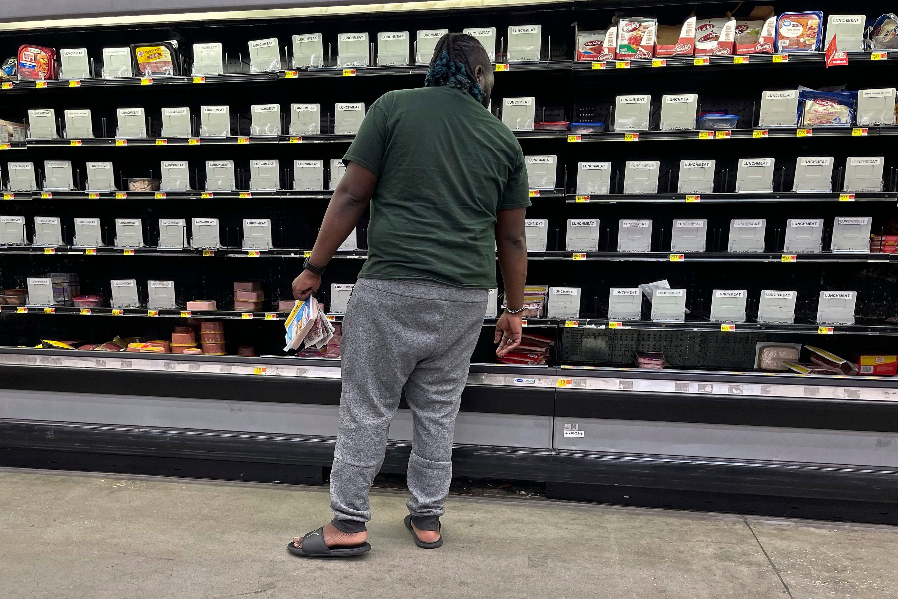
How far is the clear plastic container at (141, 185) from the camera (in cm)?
293.6
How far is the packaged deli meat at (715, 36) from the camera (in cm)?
248.0
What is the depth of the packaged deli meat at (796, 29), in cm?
240.4
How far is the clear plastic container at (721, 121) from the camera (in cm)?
253.3
